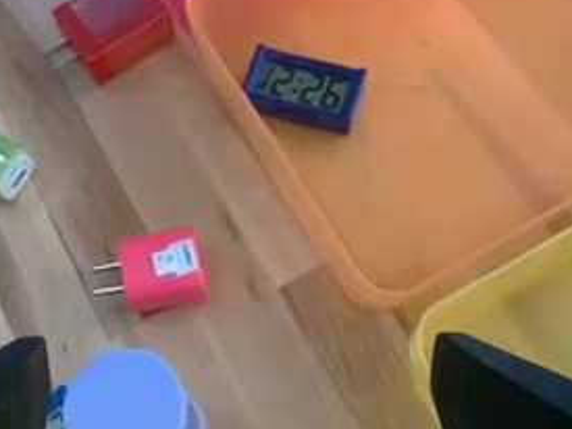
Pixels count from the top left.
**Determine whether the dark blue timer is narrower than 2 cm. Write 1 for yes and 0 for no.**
0

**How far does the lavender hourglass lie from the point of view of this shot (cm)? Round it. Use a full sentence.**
Along the camera's viewing axis, the lavender hourglass is 24 cm out.

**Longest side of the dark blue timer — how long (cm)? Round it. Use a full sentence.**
The estimated length of the dark blue timer is 6 cm.

